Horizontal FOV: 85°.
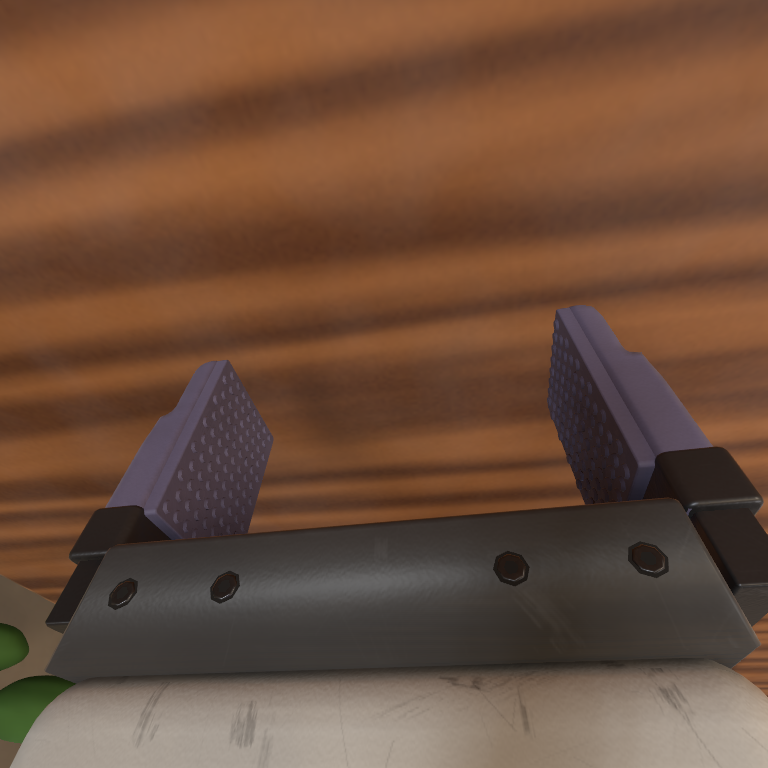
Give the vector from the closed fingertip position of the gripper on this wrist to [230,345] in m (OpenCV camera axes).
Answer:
(-0.063, -0.014, 0.030)

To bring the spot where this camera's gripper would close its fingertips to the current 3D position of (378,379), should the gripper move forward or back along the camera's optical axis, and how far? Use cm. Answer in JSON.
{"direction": "forward", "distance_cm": 4.0}

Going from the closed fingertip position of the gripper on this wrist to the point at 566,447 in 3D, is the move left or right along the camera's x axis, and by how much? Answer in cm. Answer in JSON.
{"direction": "right", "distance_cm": 4.9}

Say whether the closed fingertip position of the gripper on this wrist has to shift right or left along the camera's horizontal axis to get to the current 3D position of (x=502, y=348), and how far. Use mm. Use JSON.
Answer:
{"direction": "right", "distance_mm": 42}

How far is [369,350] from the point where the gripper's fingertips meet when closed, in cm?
3.3

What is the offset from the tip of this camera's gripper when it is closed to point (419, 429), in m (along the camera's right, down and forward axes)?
(0.013, 0.021, 0.060)

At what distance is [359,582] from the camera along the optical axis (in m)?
0.06

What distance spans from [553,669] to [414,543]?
0.075 ft

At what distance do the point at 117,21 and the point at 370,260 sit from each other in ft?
0.27

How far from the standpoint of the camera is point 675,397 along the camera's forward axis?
82 millimetres

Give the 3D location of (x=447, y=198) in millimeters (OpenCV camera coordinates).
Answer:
(19, -55, 122)

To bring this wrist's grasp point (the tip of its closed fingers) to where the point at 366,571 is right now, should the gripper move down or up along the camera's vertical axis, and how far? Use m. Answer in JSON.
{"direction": "down", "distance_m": 0.028}

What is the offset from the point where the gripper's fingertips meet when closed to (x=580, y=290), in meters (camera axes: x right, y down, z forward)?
(0.064, -0.031, 0.010)

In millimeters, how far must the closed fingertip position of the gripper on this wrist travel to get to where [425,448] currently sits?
77

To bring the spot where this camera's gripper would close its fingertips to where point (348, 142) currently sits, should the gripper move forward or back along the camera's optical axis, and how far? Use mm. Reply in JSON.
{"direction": "back", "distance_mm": 18}

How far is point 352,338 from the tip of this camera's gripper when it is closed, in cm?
3.4

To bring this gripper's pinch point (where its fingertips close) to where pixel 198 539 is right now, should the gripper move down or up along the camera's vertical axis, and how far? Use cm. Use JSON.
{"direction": "down", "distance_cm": 2.7}

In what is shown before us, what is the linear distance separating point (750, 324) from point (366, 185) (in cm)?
14.4

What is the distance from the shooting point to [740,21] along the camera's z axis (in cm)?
9.5

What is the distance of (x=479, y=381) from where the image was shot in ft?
0.56
